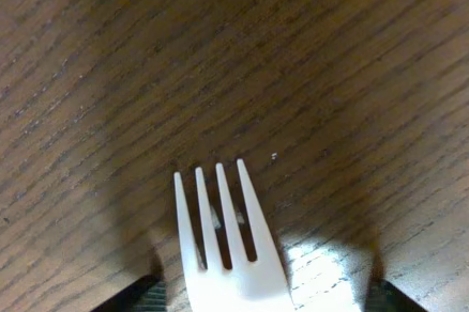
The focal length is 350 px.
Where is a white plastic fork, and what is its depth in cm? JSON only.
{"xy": [241, 302], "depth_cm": 9.0}
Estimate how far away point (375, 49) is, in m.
0.070
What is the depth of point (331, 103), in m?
0.074
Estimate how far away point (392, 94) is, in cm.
7.3
